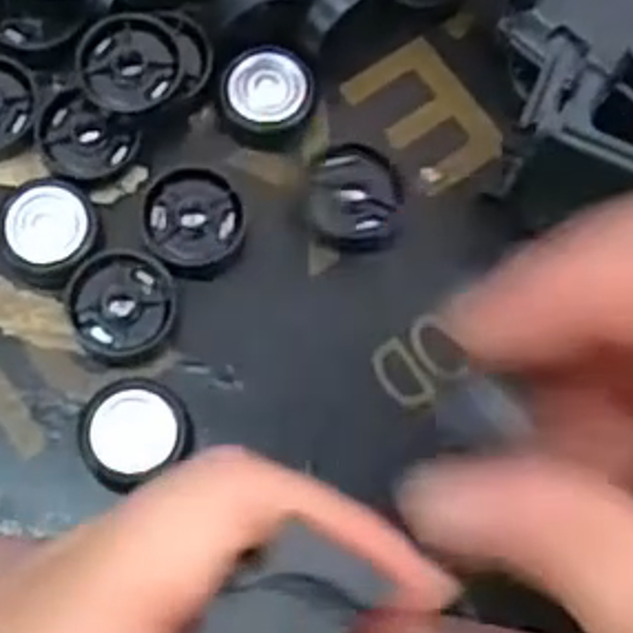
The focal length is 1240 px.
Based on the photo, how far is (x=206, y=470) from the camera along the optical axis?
0.19 m

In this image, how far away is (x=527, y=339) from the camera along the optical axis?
191 millimetres

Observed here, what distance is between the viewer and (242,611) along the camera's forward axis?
7.18 inches

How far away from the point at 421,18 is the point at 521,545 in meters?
0.16

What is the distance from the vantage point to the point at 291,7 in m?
0.29

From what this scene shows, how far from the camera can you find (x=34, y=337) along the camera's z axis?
278 millimetres

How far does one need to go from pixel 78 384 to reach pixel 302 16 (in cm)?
9.9

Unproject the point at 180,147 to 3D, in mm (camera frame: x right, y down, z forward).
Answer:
(-33, -41, 298)

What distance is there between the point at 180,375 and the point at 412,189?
0.234 feet

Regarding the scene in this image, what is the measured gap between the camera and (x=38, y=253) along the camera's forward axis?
0.28 metres

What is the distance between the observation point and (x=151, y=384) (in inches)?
10.72

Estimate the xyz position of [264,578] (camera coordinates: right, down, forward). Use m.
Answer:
(-0.008, 0.039, 0.185)

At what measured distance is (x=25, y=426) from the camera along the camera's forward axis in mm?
273

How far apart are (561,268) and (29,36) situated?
0.16 metres

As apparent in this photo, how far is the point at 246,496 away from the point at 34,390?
10.1 cm

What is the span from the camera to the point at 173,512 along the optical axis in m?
0.19

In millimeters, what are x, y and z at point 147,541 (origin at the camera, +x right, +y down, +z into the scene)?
(-25, 34, 185)

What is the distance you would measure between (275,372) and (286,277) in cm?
2.4
